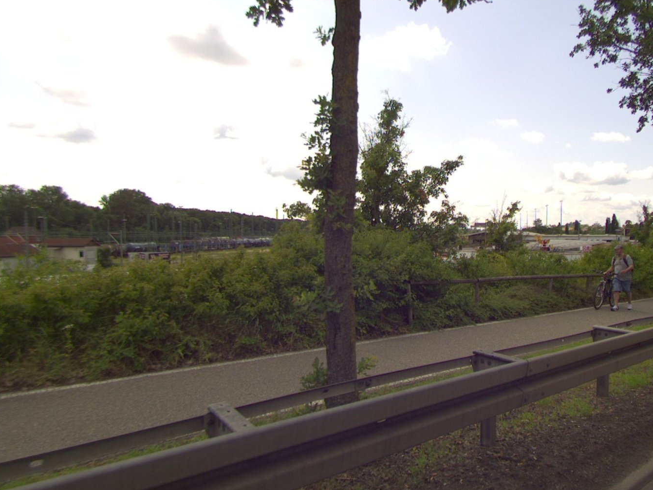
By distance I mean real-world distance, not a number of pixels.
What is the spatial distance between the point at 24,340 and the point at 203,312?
181 cm

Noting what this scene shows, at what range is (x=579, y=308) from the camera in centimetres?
1157

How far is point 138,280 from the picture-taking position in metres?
6.26

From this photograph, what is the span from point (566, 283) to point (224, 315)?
9.49 metres

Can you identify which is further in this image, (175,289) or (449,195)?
(449,195)

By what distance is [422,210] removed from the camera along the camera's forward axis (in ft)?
40.7

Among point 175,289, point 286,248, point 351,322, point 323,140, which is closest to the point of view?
point 323,140

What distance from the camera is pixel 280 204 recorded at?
1206 cm

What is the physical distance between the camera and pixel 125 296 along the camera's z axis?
5888mm

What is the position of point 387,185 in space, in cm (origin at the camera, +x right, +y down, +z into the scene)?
(146, -135, 1129)

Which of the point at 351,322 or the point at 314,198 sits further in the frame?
the point at 314,198

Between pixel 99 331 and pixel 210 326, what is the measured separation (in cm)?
123

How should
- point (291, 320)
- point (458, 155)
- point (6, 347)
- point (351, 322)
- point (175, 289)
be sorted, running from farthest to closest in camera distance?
point (458, 155) > point (351, 322) > point (291, 320) > point (175, 289) > point (6, 347)

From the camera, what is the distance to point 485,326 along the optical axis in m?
8.68

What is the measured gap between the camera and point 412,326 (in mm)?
8135

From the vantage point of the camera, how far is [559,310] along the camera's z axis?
10922mm

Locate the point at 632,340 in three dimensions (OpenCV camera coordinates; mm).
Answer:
(5006, 1496, 7468)

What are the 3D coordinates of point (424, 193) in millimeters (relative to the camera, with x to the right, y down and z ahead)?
(2474, -1246, 11989)

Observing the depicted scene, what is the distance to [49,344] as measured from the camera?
5.61 meters

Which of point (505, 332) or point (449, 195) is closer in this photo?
point (505, 332)

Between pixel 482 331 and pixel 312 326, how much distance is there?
3172mm

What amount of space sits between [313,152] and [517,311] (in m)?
7.86

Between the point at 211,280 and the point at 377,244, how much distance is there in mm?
3341
